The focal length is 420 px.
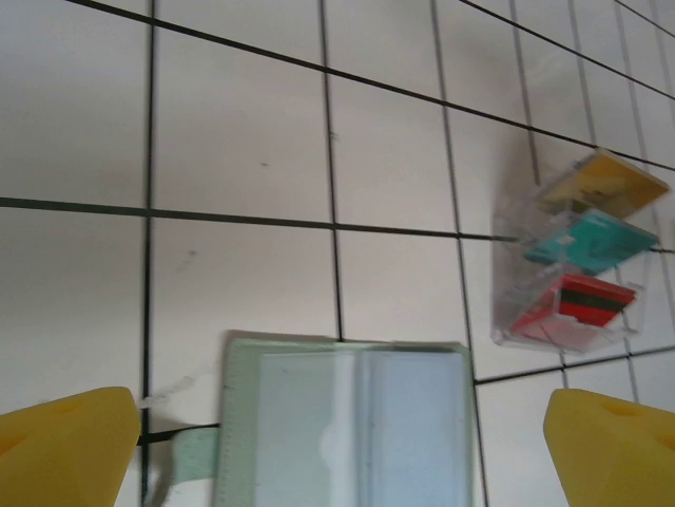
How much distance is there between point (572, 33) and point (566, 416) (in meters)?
0.466

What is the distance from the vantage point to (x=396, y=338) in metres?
0.250

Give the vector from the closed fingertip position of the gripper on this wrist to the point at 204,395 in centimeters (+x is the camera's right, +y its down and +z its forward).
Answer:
(-6.2, 3.0, 9.7)

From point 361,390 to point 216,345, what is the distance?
83 millimetres

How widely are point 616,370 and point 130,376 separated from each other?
15.02 inches

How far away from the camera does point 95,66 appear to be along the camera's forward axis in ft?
0.628

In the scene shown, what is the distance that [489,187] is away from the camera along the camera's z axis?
316 millimetres

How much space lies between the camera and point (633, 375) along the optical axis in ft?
1.217

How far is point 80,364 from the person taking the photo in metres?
0.170

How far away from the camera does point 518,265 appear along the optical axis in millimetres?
295

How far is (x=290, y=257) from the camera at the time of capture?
22.5cm

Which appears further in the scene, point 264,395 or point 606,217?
point 606,217

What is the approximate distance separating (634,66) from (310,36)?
17.16 inches

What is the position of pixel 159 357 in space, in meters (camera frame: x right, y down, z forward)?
(-0.078, 0.045, 0.185)

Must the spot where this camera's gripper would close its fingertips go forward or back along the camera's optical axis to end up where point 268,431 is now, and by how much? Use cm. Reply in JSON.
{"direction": "forward", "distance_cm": 10.6}

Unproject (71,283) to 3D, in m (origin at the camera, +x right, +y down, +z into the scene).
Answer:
(-0.111, 0.012, 0.173)

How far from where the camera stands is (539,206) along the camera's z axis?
0.937ft

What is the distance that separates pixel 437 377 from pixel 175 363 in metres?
0.153

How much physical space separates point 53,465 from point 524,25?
45.3cm

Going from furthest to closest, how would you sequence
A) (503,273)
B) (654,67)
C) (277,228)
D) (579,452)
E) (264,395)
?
(654,67) > (503,273) > (277,228) > (264,395) > (579,452)

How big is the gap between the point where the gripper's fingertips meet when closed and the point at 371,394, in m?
0.145

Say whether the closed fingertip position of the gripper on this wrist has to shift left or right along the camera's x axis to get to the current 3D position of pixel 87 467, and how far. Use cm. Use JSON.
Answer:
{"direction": "left", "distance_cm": 4.8}

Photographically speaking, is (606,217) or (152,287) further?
(606,217)

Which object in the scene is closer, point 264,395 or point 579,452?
point 579,452

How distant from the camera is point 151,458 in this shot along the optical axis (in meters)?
0.176

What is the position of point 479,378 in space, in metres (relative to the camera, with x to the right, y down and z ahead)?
(0.096, 0.082, 0.278)

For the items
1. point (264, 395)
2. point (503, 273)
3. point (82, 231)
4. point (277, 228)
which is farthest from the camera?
point (503, 273)
